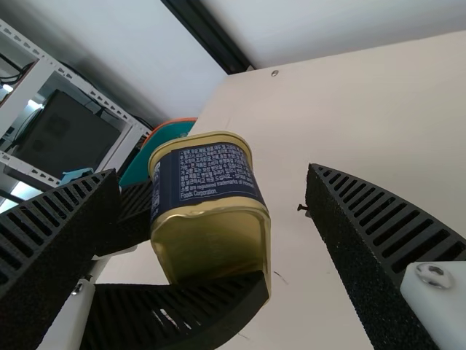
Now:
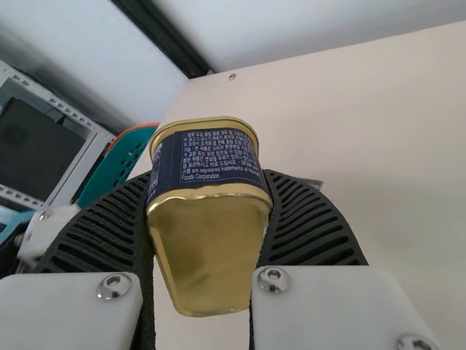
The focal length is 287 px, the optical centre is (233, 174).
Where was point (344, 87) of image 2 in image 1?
[402, 87]
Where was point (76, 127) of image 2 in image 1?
[113, 120]
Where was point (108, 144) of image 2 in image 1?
[143, 137]
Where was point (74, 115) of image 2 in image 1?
[112, 108]
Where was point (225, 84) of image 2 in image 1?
[265, 81]
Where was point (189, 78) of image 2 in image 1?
[228, 74]
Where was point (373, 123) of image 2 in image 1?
[437, 128]
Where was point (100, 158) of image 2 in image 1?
[135, 151]
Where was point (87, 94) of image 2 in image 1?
[125, 87]
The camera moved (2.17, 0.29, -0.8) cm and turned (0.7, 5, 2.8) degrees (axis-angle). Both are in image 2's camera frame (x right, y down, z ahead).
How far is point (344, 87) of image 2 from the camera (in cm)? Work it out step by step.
Same point in image 1: (402, 87)
Lens distortion: small
With the camera's turn undone = (402, 87) rotated by (-0.7, -5, -2.8) degrees = (365, 87)
Disparity in x = 365 − 344 = 21 px
Pixels from centre = 365 − 233 = 132 px
Depth = (focal length × move right − pixels from centre × move ahead) / disparity = (287 × 2.17 − 132 × (-0.8)) / 21 = (622.79 − (-105.6)) / 21 = 728.39 / 21 = 34.7 cm
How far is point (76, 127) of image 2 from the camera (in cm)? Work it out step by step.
Same point in image 1: (113, 120)
Lens distortion: small
With the camera's turn undone = (113, 120) rotated by (-0.7, -5, -2.8) degrees = (80, 128)
Disparity in x = 80 − 76 = 4 px, too small to triangulate
Estimated depth ≈ 114.6 cm
